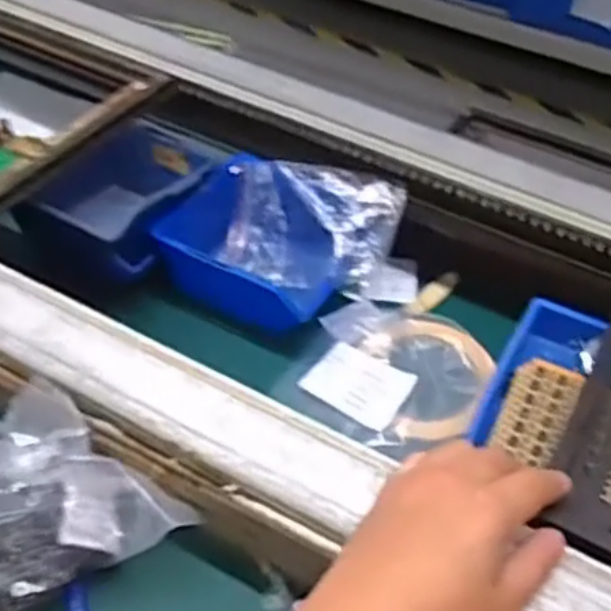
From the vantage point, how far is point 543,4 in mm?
2176

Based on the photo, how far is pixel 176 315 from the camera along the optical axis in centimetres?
66.2

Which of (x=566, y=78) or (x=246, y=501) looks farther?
(x=566, y=78)

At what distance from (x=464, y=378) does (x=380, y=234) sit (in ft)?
0.417

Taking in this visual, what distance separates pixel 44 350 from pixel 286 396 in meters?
0.181

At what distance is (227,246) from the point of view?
67.9cm

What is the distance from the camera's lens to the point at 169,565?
1.458ft

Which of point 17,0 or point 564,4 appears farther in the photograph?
point 564,4

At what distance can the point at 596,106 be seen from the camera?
225.5 cm

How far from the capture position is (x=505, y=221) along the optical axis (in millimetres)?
582

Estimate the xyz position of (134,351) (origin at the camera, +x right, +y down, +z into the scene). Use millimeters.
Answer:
(-92, 25, 458)

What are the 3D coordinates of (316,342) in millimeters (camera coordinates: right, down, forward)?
(9, 28, 627)

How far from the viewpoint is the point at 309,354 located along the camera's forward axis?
24.33 inches

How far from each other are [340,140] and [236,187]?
0.336 ft

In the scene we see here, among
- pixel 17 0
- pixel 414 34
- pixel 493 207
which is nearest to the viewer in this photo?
pixel 493 207

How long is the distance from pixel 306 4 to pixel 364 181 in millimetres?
2203

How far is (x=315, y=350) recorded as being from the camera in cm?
62.1

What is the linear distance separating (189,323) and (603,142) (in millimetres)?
1679

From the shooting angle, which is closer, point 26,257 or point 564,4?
point 26,257

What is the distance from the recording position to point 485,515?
0.327 meters

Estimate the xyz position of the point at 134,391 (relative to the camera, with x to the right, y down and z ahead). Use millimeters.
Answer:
(-88, 44, 440)

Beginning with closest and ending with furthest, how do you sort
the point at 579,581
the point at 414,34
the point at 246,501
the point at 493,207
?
the point at 579,581 < the point at 246,501 < the point at 493,207 < the point at 414,34

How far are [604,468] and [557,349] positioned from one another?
0.581 ft
